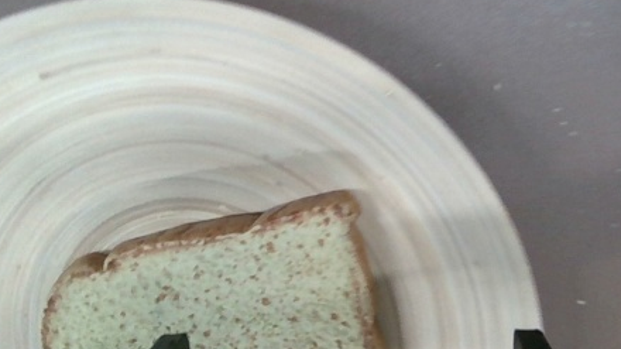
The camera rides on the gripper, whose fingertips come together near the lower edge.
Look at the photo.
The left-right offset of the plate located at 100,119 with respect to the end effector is 10.4 centimeters to the left.
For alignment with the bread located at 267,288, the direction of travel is left.
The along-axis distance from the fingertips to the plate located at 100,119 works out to 6.2 centimeters.
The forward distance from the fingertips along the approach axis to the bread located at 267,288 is 5.8 centimeters.
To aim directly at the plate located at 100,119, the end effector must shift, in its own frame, up.
